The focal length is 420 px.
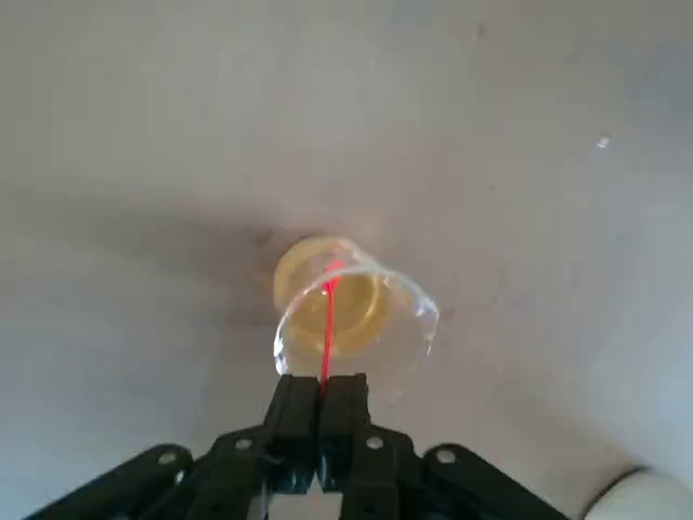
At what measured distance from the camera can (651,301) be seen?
0.357m

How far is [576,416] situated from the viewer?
376 mm

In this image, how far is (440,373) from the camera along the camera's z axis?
0.331 metres

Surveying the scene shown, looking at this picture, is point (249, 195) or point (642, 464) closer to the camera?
point (249, 195)

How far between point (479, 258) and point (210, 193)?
19.3cm

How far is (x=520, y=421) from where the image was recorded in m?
0.363

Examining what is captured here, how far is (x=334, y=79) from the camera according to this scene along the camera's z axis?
25.6cm

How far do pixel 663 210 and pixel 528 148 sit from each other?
13.7cm

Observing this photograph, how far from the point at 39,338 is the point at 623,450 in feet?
1.635

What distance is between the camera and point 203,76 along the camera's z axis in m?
0.240

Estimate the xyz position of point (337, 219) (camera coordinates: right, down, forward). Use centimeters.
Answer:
(-0.8, -3.0, 28.0)

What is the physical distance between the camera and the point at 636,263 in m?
0.343

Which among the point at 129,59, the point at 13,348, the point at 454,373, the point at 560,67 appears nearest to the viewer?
the point at 129,59

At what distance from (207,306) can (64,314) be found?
86 mm

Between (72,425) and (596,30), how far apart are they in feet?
1.458

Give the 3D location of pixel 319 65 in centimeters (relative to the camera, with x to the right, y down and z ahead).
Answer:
(-1.8, -12.0, 25.2)

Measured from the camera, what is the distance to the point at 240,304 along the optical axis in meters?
0.282

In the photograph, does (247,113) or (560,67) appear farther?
(560,67)

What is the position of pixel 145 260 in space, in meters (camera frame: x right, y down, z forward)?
(-0.128, -0.002, 0.261)

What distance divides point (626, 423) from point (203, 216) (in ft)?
1.369

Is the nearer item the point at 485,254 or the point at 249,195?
the point at 249,195

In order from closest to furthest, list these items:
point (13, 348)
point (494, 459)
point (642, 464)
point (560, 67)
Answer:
point (13, 348)
point (560, 67)
point (494, 459)
point (642, 464)

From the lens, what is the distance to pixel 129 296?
0.869ft
